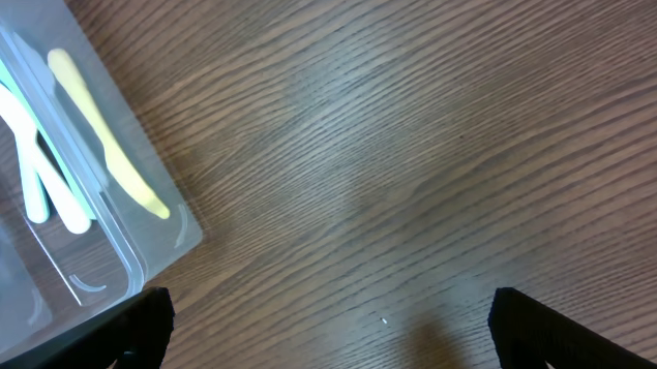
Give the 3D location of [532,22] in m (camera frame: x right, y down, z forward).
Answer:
(0.141, -0.112, 0.231)

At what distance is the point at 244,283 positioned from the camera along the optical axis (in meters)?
0.296

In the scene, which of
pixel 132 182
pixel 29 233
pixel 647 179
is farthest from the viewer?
pixel 29 233

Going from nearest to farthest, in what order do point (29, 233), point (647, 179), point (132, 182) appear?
point (647, 179)
point (132, 182)
point (29, 233)

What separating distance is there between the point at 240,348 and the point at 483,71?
308 millimetres

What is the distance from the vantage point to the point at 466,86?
24.4 centimetres

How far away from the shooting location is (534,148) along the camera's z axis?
241 mm

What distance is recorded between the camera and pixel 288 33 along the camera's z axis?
0.855 feet

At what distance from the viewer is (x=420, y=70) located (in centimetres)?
24.7

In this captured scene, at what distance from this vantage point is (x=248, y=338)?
0.302 m

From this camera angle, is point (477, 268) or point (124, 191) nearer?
point (477, 268)

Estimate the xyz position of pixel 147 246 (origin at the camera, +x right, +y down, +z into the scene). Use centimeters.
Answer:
(-16.6, 5.7, 30.5)

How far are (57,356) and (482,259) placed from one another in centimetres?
26.1

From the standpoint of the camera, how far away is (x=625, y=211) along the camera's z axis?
23.6 centimetres

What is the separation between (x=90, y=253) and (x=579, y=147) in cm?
42.6

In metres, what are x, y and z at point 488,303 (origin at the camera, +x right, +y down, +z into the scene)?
(0.125, 0.093, 0.261)

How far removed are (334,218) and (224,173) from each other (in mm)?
102

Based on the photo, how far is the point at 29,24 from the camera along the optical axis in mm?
298

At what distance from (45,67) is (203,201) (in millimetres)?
188

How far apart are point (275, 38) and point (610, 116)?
0.813 ft

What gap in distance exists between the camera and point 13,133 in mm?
316

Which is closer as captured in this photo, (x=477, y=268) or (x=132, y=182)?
(x=477, y=268)

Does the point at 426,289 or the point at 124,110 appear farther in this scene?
the point at 124,110
